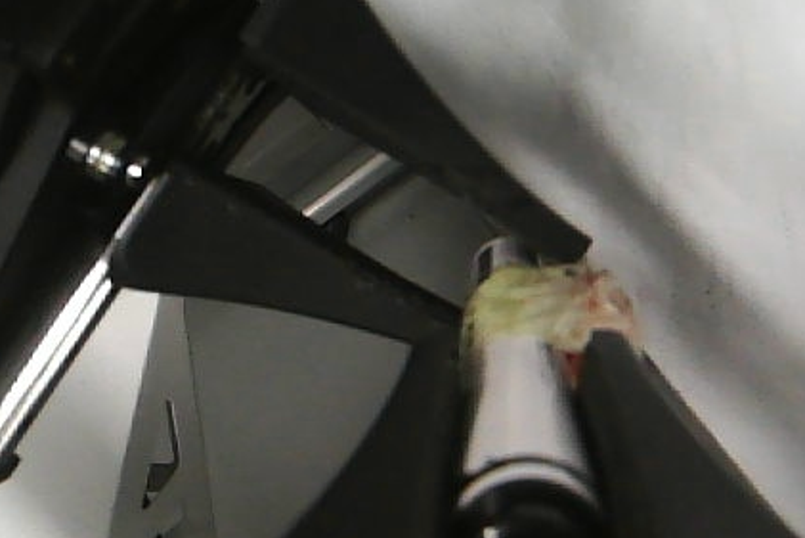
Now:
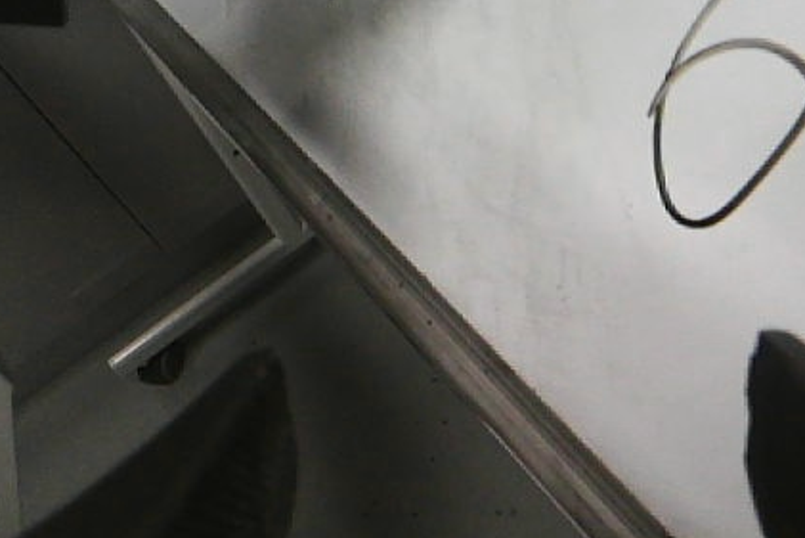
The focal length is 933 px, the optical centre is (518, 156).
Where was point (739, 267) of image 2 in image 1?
out of view
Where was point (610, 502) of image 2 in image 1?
hidden
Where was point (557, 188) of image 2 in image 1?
[709, 188]
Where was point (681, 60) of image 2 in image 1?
out of view
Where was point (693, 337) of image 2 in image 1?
out of view
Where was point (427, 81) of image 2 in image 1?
[568, 52]
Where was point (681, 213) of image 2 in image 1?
out of view
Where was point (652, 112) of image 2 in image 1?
out of view
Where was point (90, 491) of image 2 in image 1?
on the gripper
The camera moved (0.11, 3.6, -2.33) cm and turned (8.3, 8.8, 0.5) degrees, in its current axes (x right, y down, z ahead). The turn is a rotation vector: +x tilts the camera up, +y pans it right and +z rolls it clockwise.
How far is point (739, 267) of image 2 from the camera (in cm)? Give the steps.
In image 1: out of view, so can't triangulate
Depth by eye ~ 23.6 cm
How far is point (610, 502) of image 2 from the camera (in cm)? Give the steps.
In image 1: hidden, so can't triangulate
Depth by eye ~ 26.5 cm
